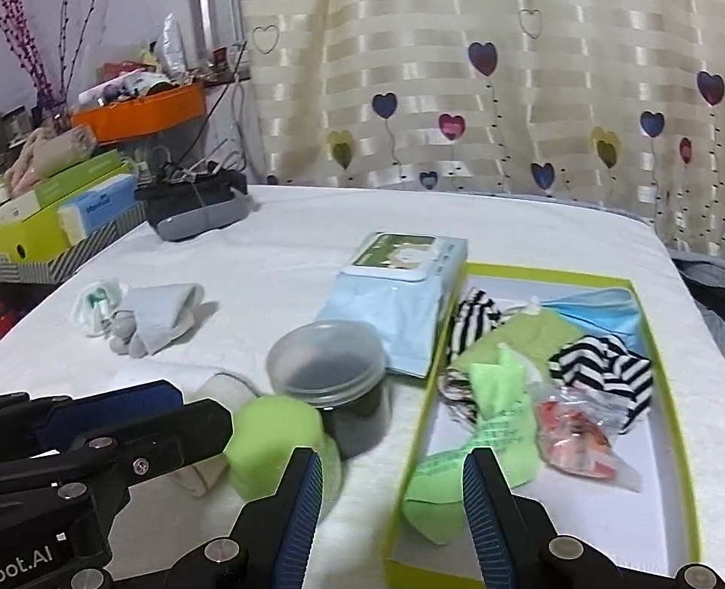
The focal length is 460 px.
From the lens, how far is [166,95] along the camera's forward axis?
2.673 ft

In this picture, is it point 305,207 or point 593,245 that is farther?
point 305,207

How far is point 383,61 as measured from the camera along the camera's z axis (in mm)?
722

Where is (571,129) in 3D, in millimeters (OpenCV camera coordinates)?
(353, -294, 705)

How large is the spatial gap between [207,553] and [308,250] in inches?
18.33

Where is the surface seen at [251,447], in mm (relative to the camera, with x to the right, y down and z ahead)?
(-54, 73, 209)

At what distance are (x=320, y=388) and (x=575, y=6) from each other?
29.14 inches

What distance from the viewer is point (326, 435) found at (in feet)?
0.74

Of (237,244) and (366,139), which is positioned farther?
(366,139)

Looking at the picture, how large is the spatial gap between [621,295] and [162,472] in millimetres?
313

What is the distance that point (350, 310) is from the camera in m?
0.31

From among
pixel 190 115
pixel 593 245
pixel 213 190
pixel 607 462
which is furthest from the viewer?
pixel 190 115

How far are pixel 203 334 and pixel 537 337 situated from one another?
285 mm

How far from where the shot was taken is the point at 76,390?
348 millimetres

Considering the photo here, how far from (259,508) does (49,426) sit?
96mm

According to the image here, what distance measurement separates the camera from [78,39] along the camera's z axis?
2.780ft

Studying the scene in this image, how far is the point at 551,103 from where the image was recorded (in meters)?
0.68

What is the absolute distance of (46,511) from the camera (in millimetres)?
71

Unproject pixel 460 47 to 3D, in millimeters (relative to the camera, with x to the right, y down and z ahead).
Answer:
(165, -440, 717)

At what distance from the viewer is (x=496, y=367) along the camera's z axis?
24.8cm

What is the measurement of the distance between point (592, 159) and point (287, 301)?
618 mm

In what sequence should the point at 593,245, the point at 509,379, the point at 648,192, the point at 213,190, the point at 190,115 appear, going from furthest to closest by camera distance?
the point at 190,115 > the point at 648,192 > the point at 213,190 > the point at 593,245 > the point at 509,379
